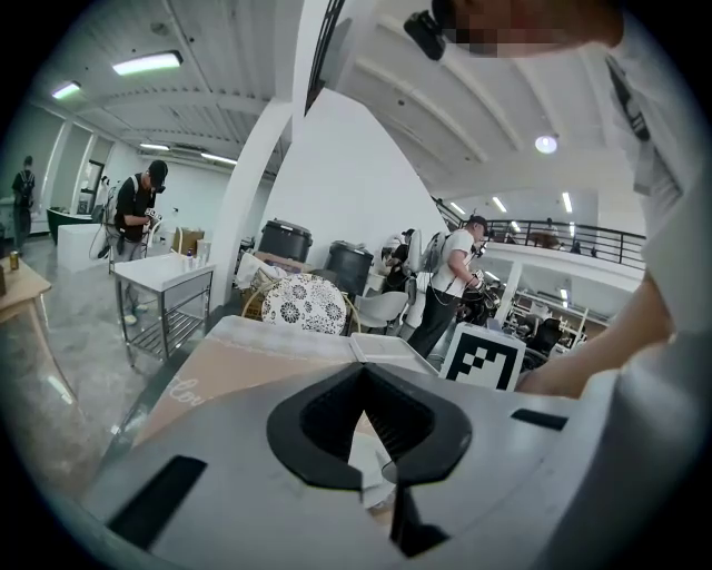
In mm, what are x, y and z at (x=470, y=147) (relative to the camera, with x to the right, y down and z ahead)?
(3775, -4575, 4127)

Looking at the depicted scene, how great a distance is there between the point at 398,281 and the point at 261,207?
4128 mm

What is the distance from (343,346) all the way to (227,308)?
1.650 meters

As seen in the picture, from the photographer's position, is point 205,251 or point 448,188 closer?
point 205,251

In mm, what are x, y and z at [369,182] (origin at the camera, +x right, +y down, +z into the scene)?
(197, -1704, 2590)

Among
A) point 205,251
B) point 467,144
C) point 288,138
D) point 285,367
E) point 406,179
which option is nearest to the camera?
point 285,367

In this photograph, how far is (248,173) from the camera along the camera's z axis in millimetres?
1282

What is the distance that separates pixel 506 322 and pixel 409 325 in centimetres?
318.9

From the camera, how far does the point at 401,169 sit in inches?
106.76

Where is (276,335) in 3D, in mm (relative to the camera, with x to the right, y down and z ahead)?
(-220, 143, 416)

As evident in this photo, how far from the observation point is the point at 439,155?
5.185m

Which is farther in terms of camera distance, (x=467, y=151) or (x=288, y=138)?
(x=467, y=151)

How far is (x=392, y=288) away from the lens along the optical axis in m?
2.488

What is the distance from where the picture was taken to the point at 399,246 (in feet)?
7.896

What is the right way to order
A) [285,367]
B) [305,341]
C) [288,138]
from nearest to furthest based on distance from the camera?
[285,367] < [305,341] < [288,138]

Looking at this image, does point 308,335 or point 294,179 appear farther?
point 294,179

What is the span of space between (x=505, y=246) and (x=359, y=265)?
4.541 m

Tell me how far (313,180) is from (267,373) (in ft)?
8.873

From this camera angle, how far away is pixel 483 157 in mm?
4342

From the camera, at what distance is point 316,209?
2.426 meters

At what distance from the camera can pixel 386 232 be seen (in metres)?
2.940

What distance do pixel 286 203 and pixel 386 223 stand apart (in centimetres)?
170.7

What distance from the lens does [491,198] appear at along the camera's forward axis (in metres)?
5.387
